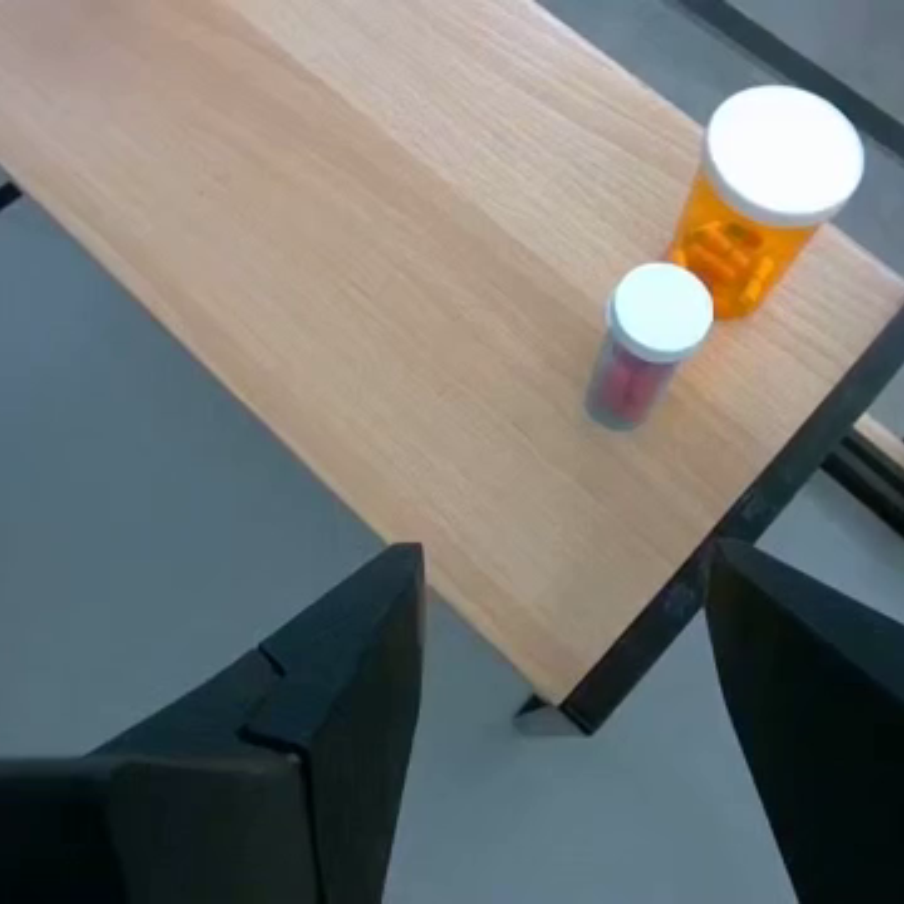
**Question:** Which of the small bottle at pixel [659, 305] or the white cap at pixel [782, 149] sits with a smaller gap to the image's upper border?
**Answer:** the white cap

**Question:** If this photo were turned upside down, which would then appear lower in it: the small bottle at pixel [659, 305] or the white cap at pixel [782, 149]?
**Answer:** the white cap

